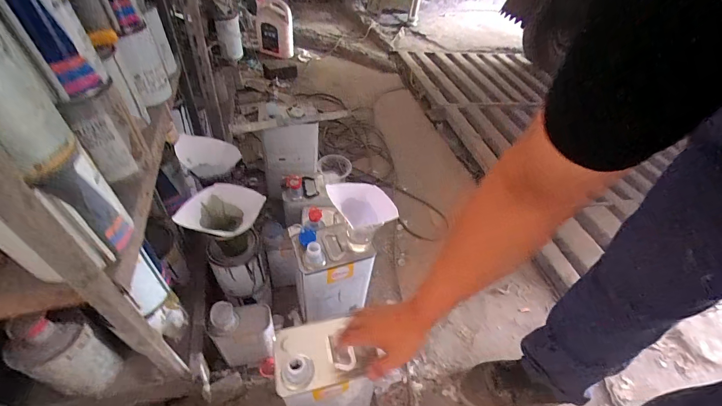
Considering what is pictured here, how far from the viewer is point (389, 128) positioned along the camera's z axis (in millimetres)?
1654

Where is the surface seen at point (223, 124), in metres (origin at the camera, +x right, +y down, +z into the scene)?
(-0.462, -0.262, 1.072)

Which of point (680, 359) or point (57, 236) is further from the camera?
point (680, 359)

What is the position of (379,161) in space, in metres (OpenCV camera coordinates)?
(0.085, -0.192, 1.492)

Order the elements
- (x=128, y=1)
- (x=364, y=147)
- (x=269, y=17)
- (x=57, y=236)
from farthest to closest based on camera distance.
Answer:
(x=269, y=17) > (x=364, y=147) > (x=128, y=1) > (x=57, y=236)

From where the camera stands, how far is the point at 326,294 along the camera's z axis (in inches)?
27.97

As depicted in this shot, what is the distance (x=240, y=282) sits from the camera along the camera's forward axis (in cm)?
67.3

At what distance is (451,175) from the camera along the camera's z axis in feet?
6.081

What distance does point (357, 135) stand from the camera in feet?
4.810

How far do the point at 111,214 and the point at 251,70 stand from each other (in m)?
1.687

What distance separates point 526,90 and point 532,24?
0.394 meters

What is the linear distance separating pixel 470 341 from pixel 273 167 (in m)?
0.747

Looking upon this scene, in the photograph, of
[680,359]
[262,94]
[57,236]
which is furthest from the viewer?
[262,94]

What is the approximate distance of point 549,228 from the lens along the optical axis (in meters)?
0.340

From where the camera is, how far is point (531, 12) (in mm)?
1949

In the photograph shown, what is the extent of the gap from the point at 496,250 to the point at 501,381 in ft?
1.661

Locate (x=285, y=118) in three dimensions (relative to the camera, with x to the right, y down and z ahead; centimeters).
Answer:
(-21.2, -24.0, 90.4)

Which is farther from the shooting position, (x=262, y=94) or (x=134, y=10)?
(x=262, y=94)

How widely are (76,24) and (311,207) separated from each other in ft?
2.010

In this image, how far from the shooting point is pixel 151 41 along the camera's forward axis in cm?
61.6

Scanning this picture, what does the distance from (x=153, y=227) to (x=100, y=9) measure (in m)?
0.395

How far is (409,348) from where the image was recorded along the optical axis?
1.354ft

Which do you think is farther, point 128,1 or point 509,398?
point 509,398
